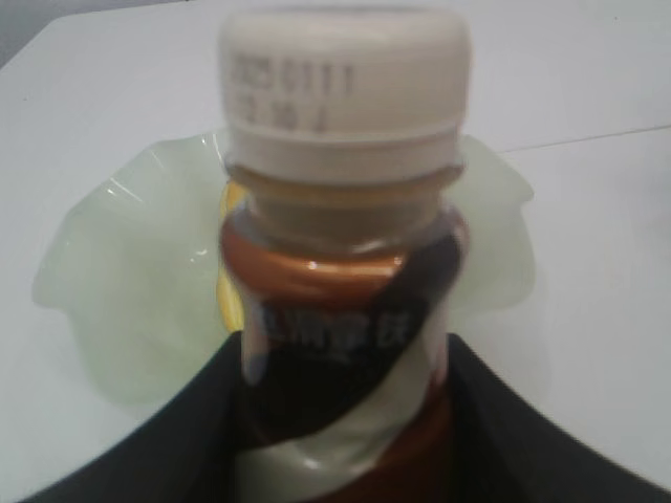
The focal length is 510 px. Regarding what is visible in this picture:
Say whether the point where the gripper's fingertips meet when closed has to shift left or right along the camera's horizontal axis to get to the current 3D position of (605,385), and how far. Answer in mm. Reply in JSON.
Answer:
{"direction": "right", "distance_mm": 107}

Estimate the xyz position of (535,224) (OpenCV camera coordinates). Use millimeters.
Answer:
(116, -6, 303)

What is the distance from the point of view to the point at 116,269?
24.0 centimetres

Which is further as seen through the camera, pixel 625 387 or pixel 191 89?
pixel 191 89

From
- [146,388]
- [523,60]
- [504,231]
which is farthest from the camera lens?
[523,60]

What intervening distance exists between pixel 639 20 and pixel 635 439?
0.55 metres

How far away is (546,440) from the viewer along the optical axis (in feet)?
0.25

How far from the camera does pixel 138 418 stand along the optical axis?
0.22m

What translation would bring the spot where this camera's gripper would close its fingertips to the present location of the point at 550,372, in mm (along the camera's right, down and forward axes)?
(88, 26, 98)

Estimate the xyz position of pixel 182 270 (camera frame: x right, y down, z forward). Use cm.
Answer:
(-8.2, 1.9, 27.5)

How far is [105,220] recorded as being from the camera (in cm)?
25.5

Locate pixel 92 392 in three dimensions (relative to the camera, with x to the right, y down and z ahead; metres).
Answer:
(-0.108, 0.070, 0.230)

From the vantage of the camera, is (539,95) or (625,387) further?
(539,95)

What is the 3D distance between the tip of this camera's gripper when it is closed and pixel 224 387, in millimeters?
36

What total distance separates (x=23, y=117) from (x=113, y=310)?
38.1 cm

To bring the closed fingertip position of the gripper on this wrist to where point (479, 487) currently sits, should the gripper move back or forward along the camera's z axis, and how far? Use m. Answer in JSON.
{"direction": "back", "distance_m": 0.039}

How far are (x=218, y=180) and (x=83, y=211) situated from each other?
8.2cm

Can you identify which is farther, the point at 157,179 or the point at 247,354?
the point at 157,179

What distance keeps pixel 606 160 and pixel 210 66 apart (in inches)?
16.47

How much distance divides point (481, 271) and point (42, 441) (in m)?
0.22

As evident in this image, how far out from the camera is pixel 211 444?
0.08m

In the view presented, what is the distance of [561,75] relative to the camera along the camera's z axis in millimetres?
478

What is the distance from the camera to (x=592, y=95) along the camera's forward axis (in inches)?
17.31

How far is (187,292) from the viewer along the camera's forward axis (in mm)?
267

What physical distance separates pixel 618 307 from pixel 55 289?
25.0 cm

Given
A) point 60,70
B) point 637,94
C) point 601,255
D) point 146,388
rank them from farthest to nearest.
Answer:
point 60,70 → point 637,94 → point 601,255 → point 146,388

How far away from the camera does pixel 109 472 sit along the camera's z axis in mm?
68
